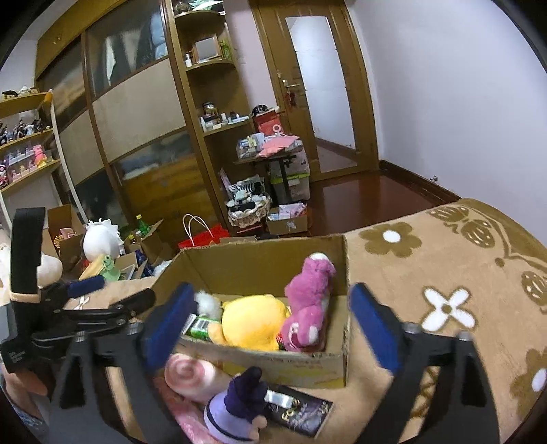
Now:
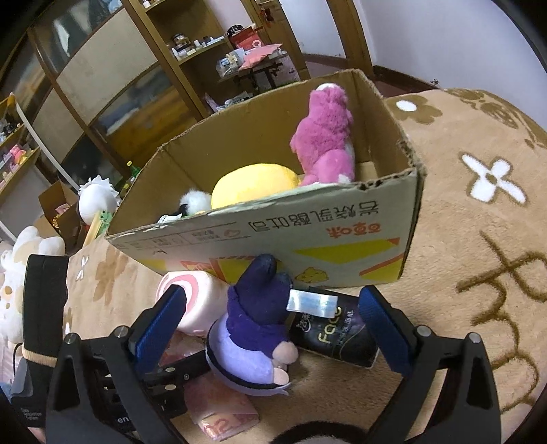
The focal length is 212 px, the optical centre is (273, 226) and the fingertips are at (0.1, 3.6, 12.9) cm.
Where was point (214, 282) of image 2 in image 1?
[216, 372]
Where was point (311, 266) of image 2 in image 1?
[283, 376]
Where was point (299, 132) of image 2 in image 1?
[292, 285]
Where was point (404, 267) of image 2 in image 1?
[348, 380]
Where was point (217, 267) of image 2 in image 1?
[221, 362]
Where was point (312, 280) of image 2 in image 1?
[283, 381]
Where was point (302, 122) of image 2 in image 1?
[295, 278]
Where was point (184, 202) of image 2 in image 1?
[196, 300]
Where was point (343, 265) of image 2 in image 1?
[303, 377]
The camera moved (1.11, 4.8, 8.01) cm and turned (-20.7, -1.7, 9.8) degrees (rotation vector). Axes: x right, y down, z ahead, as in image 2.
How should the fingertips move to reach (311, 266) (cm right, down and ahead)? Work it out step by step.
Same point in image 1: (283, 376)
Lens distortion: too large to triangulate
Depth by eye ~ 12.3 cm
Right of the camera = (x - centre x) * depth / focal length = (311 - 273) * 12.3 / 212 = 2.2 cm
Down from the camera = (y - centre y) * depth / focal length = (266 - 226) * 12.3 / 212 = 2.3 cm
Offset = (right, down, depth) - fingertips = (2.2, 2.3, 12.3) - (0.1, 3.6, 12.9) = (2.1, -1.3, -0.6) cm
If I closed now, would that point be between the fingertips? maybe
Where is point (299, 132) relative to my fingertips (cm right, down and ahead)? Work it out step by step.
Same point in image 1: (292, 285)
Lens distortion: too large to triangulate
Depth by eye ~ 13.7 cm
Right of the camera ~ 1.9 cm
Down from the camera ~ -6.6 cm
Offset = (right, down, depth) - fingertips = (1.9, -6.6, 13.7) - (0.1, 3.6, 12.9) = (1.8, -10.2, 0.8) cm
If I closed now, would that point be between the fingertips? no
